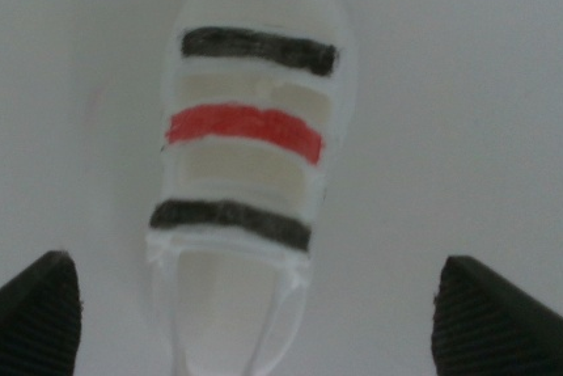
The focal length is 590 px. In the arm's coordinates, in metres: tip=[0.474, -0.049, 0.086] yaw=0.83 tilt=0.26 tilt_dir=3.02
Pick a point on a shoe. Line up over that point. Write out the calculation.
Shoe: at (249, 140)
Going straight down, the gripper lands at: (265, 258)
Error right in the image ≈ -0.005 m
Error up in the image ≈ 0.026 m
Image right, in the arm's axes = (cos(yaw), sin(yaw)) = (cos(0.83), sin(0.83)) = (0.675, 0.738)
Image up, in the arm's axes = (-sin(yaw), cos(yaw)) = (-0.738, 0.675)
Move = error right · image right + error up · image up = -0.005 · (0.675, 0.738) + 0.026 · (-0.738, 0.675) = (-0.023, 0.014) m
Goal = tip + move = (0.474, -0.049) + (-0.023, 0.014) = (0.451, -0.035) m
Length of the move = √((-0.023)² + 0.014²) = 0.027 m
Lined up to begin with (within 0.02 m)? 0.027 ≥ 0.02, so no
